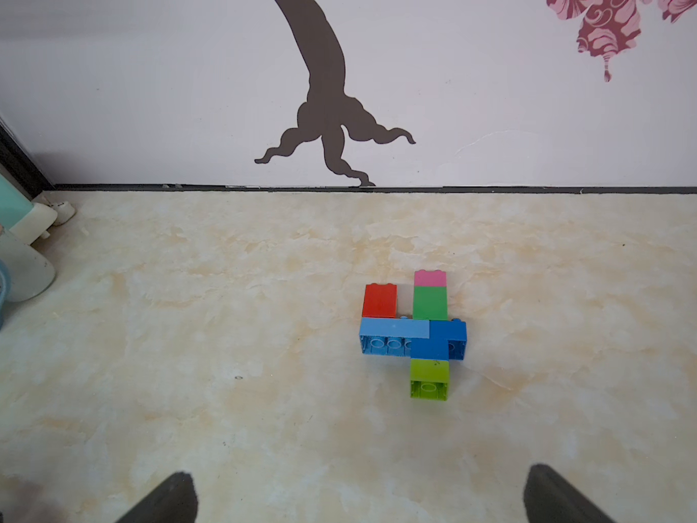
> Would the green brick at 429,372 be too wide to fit between fingers spread 50 mm apart?
No.
> Quick one: in the image, is the pink lego brick at 425,279 down or up from the green brick at 429,372?
Up.
